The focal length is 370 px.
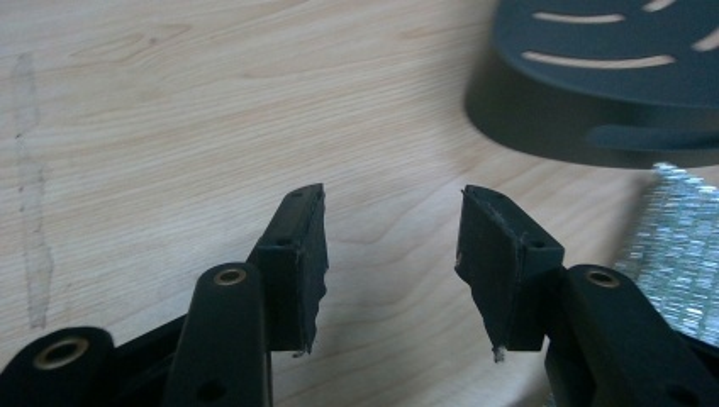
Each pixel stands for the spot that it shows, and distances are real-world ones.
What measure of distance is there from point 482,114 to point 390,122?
0.138ft

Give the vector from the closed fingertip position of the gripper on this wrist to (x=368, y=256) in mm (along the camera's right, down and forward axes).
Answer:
(-6, 13, 28)

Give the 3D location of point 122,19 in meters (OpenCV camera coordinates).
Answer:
(-0.134, -0.104, 0.206)

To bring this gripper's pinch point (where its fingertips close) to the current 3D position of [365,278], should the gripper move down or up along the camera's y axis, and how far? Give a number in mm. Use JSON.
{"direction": "down", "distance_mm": 21}

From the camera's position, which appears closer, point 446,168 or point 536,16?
point 446,168

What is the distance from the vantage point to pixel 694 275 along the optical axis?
0.130 meters

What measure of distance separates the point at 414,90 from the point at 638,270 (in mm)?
123

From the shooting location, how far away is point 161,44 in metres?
0.197

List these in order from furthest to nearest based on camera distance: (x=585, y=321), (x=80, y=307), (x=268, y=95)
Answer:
1. (x=268, y=95)
2. (x=80, y=307)
3. (x=585, y=321)

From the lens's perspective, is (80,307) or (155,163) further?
(155,163)

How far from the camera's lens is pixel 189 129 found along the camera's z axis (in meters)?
0.169

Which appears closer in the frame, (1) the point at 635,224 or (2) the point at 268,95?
(1) the point at 635,224

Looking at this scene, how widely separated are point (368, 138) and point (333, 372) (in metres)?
0.100

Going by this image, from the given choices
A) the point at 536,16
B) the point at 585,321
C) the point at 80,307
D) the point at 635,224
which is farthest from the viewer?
the point at 536,16

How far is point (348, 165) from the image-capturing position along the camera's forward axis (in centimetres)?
16.3

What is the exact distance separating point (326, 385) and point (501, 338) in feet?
0.214

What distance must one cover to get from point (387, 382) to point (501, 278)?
63 millimetres

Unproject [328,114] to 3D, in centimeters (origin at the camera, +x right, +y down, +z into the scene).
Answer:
(-1.5, -4.3, 17.7)

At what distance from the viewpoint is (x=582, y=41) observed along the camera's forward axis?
21.2 centimetres

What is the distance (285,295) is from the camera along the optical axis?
75mm

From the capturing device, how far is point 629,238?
14.8cm

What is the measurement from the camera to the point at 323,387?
119 millimetres

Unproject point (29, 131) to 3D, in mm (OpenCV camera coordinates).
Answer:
(-148, -33, 164)

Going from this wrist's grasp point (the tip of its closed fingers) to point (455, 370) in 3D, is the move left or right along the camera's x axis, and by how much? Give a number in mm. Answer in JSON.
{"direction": "right", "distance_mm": 23}

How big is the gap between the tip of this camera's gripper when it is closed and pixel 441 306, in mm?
41

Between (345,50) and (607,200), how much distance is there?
0.489 feet

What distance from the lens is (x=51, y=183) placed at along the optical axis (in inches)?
5.96
